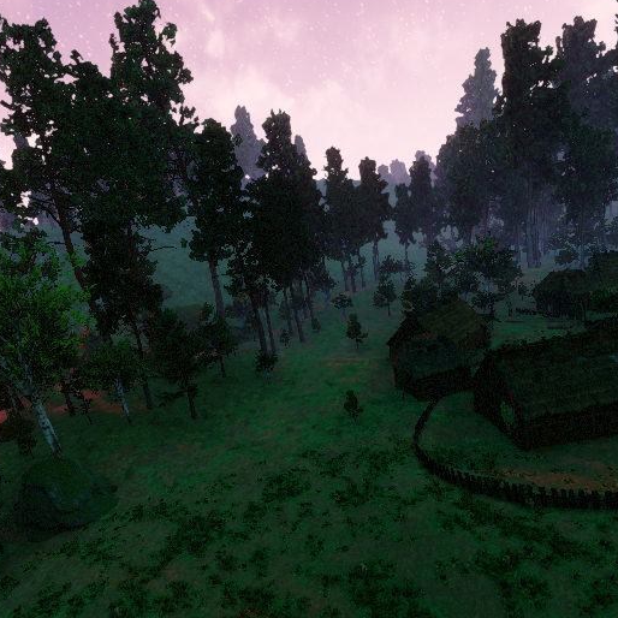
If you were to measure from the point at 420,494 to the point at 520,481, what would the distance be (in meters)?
8.91

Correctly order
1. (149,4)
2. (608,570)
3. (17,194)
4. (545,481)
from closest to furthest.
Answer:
(608,570) < (545,481) < (17,194) < (149,4)

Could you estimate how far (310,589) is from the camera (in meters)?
21.4

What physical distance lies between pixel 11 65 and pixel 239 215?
126ft

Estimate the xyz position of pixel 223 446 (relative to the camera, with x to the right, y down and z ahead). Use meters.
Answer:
(-9.48, 15.18, 40.72)

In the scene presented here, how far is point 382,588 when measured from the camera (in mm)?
20808

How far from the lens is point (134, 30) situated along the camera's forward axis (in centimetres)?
6554

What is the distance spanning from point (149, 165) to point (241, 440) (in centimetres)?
4421

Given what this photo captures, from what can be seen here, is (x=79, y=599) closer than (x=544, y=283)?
Yes

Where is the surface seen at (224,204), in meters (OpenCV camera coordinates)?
(-12.74, -15.20, 57.22)

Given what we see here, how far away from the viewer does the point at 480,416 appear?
40441 millimetres

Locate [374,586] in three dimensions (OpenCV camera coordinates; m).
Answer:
(3.63, 15.63, 21.07)

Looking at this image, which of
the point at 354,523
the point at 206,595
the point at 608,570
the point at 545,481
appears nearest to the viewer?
the point at 608,570

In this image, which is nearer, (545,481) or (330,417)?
(545,481)

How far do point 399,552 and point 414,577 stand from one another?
1890 millimetres

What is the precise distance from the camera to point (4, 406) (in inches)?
2019

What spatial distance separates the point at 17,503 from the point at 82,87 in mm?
54310

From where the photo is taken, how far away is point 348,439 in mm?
38029

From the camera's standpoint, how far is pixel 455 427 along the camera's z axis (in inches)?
1522

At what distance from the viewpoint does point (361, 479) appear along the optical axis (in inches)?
1233

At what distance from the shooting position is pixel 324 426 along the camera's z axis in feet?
136

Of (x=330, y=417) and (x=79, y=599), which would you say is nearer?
(x=79, y=599)

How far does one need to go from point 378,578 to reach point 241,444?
22.2 meters
